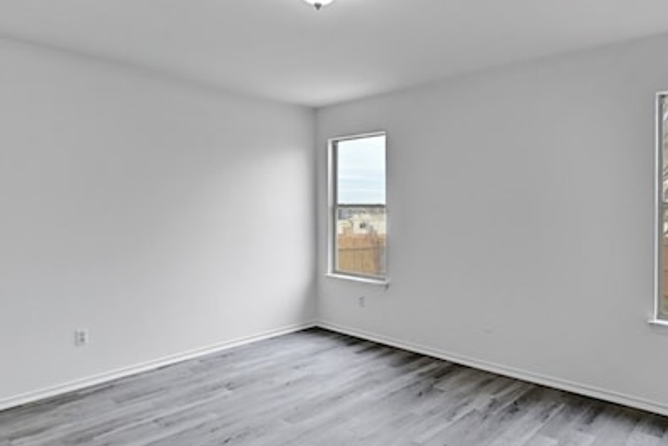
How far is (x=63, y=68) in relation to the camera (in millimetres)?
3820

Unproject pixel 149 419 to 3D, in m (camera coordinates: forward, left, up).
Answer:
(3.35, 1.21, -1.32)

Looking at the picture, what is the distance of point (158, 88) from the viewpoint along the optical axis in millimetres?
4327

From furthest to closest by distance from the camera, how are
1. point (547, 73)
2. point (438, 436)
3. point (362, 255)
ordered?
point (362, 255) → point (547, 73) → point (438, 436)

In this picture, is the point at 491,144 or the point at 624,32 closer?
the point at 624,32

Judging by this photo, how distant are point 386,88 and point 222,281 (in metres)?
2.52

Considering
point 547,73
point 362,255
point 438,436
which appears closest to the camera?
point 438,436

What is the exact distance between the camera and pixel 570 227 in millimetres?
3382

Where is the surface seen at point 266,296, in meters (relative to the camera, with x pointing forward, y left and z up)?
(5.18, 0.69, -0.79)

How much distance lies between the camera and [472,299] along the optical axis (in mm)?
4076

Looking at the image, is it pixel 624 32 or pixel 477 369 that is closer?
pixel 624 32

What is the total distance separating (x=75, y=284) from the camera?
3.93m

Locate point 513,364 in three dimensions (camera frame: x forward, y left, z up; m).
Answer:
(3.79, -1.52, -1.19)

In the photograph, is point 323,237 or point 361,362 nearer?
point 361,362

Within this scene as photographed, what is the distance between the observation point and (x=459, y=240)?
13.6 ft

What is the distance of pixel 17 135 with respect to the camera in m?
3.65

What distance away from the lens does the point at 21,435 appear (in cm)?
322

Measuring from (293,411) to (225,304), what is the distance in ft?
5.81

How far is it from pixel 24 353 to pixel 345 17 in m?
3.30

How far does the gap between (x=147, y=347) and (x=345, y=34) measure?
3.14 metres

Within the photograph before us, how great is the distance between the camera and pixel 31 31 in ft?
11.2

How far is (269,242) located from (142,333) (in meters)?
1.51

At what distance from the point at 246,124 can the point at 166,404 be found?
2721 millimetres
